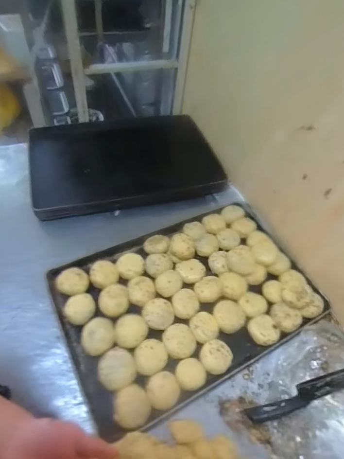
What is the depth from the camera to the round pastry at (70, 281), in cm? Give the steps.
Opposite edges: (54, 282), (89, 282)
True span across the view ≈ 8.2 cm
Span in pixels = 89 - 54 = 35 px
Focal length ≈ 300 px
Depth = focal length · true span / span in pixels = 300 · 8.2 / 35 = 70.3 cm
